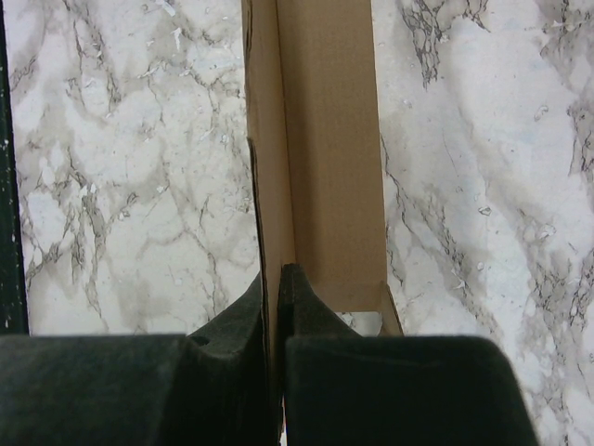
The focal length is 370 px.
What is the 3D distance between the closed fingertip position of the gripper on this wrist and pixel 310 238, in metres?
0.058

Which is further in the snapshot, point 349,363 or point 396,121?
point 396,121

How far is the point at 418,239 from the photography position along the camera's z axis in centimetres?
28.1

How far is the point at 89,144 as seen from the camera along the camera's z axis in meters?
0.330

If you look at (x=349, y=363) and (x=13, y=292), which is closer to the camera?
(x=349, y=363)

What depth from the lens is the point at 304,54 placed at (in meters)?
0.196

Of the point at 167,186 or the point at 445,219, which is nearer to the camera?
the point at 445,219

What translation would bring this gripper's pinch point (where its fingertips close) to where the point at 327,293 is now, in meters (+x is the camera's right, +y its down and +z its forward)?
(0.023, 0.021, 0.061)

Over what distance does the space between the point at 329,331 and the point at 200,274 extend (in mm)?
254

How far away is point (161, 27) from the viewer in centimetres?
31.0

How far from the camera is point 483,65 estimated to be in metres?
0.265

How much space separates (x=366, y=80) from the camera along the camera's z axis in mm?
198

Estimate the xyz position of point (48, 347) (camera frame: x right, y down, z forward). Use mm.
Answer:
(-23, 11, 33)

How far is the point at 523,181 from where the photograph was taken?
0.265m

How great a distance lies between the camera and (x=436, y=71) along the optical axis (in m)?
0.271

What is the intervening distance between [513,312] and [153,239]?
29.9cm

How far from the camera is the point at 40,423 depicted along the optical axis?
30 millimetres

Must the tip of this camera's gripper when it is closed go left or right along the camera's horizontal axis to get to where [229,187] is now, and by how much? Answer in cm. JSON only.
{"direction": "left", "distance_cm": 5.1}

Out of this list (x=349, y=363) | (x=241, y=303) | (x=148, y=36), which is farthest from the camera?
(x=148, y=36)

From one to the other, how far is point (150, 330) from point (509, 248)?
0.306m

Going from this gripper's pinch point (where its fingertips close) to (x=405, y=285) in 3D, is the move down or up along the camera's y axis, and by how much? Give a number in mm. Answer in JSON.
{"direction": "down", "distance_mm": 29}

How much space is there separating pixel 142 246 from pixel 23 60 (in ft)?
0.688

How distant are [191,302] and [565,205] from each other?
303mm

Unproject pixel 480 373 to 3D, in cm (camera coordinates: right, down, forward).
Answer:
(1.6, 1.3, 3.2)

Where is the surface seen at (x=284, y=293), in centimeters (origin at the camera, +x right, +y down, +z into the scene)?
(-0.4, 2.0, 10.8)

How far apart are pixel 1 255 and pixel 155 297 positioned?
17.1 centimetres

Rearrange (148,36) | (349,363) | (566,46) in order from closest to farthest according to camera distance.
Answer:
(349,363)
(566,46)
(148,36)
